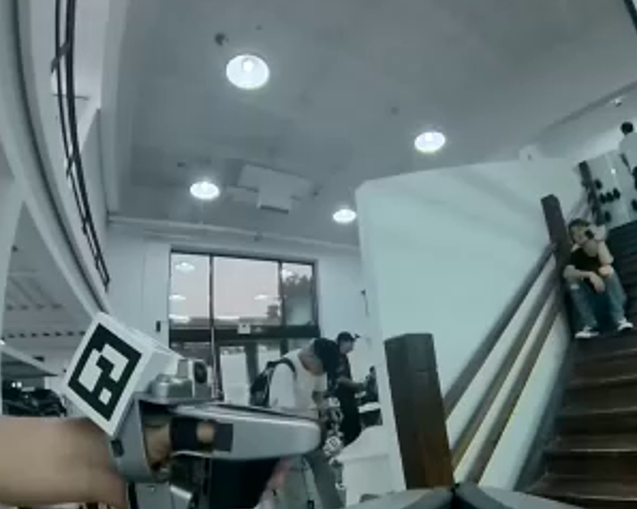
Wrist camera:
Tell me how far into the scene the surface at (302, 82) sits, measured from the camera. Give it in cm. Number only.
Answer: 516.0
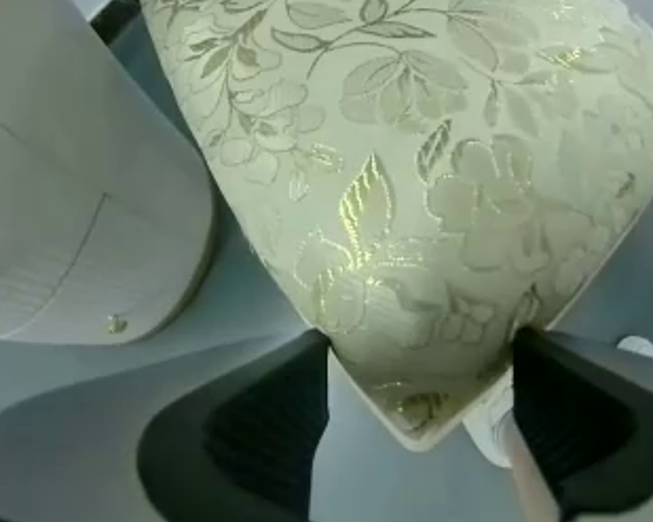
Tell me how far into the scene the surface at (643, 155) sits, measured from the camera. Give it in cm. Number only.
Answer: 7.5
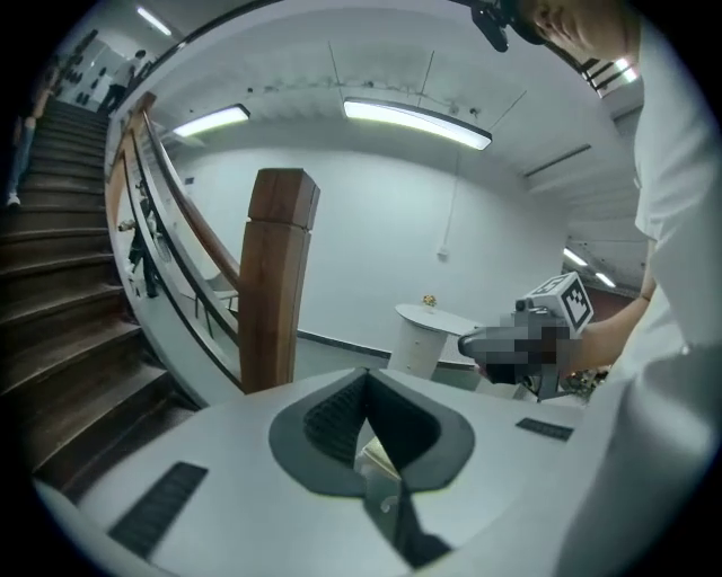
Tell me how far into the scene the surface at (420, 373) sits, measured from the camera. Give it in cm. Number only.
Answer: 122.0
